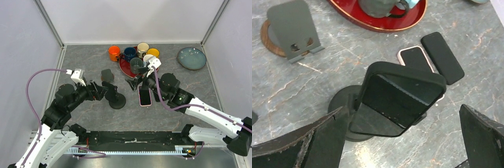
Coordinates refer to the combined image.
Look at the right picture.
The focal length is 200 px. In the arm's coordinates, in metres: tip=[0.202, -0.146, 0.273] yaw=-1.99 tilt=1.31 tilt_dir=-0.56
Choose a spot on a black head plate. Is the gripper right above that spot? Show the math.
Black head plate: at (398, 97)
Spot straight below the gripper: (355, 134)
Gap right in the picture ≈ 0.013 m
Gap up in the picture ≈ 0.022 m
Picture right, in the arm's axes = (cos(yaw), sin(yaw)) = (cos(-1.99), sin(-1.99)) = (-0.407, -0.913)
Picture up, in the arm's axes = (-sin(yaw), cos(yaw)) = (0.913, -0.407)
Move = gap right × picture right + gap up × picture up = 0.013 × (-0.407, -0.913) + 0.022 × (0.913, -0.407) = (0.015, -0.021) m
Target = tip + move = (0.202, -0.146) + (0.015, -0.021) = (0.217, -0.167) m
Distance to move = √(0.015² + (-0.021)²) = 0.026 m
Lined up (within 0.02 m)? 0.026 ≥ 0.02, so no
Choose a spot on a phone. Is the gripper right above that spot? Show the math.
Phone: at (412, 56)
Spot straight below the gripper: (355, 134)
Gap right in the picture ≈ 0.152 m
Gap up in the picture ≈ 0.216 m
Picture right, in the arm's axes = (cos(yaw), sin(yaw)) = (cos(-1.99), sin(-1.99)) = (-0.407, -0.913)
Picture up, in the arm's axes = (-sin(yaw), cos(yaw)) = (0.913, -0.407)
Move = gap right × picture right + gap up × picture up = 0.152 × (-0.407, -0.913) + 0.216 × (0.913, -0.407) = (0.135, -0.227) m
Target = tip + move = (0.202, -0.146) + (0.135, -0.227) = (0.337, -0.373) m
Distance to move = √(0.135² + (-0.227)²) = 0.264 m
Lined up (within 0.02 m)? 0.264 ≥ 0.02, so no
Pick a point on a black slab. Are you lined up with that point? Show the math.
Black slab: at (441, 56)
Spot straight below the gripper: (355, 134)
Gap right in the picture ≈ 0.243 m
Gap up in the picture ≈ 0.240 m
Picture right, in the arm's axes = (cos(yaw), sin(yaw)) = (cos(-1.99), sin(-1.99)) = (-0.407, -0.913)
Picture up, in the arm's axes = (-sin(yaw), cos(yaw)) = (0.913, -0.407)
Move = gap right × picture right + gap up × picture up = 0.243 × (-0.407, -0.913) + 0.240 × (0.913, -0.407) = (0.120, -0.320) m
Target = tip + move = (0.202, -0.146) + (0.120, -0.320) = (0.322, -0.466) m
Distance to move = √(0.120² + (-0.320)²) = 0.342 m
Lined up (within 0.02 m)? 0.342 ≥ 0.02, so no
